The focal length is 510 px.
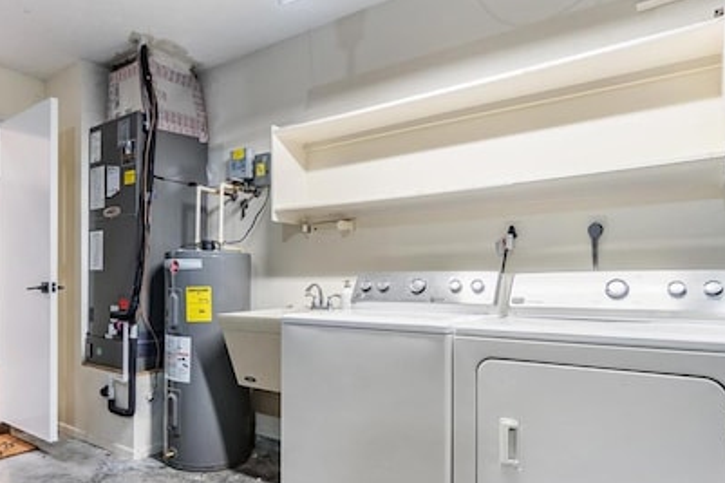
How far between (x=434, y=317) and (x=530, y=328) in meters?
0.55

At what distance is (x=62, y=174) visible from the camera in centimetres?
338

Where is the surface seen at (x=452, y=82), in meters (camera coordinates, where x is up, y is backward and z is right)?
(0.74, -2.65, 0.40)

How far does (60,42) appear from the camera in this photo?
308 centimetres

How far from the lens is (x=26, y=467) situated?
2.60 meters

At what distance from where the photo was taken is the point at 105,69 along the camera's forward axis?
3.46m

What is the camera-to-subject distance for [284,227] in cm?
307

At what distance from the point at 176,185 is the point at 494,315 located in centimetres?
205

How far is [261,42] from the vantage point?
3.22 metres

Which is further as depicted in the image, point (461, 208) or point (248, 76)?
point (248, 76)

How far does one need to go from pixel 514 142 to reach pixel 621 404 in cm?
128

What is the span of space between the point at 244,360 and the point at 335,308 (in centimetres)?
57

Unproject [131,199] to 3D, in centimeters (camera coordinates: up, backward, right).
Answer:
(25, -295, -140)

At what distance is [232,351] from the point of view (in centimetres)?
250

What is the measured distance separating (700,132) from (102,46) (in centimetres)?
314

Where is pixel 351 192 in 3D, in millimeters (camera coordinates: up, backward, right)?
(249, -2799, -76)

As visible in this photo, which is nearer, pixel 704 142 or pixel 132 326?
pixel 704 142

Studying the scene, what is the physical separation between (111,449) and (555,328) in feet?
8.71

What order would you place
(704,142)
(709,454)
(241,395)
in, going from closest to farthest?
1. (709,454)
2. (704,142)
3. (241,395)

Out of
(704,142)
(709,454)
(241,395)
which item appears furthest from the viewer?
(241,395)

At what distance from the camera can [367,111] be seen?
247cm

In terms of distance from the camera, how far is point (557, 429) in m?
1.51

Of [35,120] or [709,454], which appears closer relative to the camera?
[709,454]
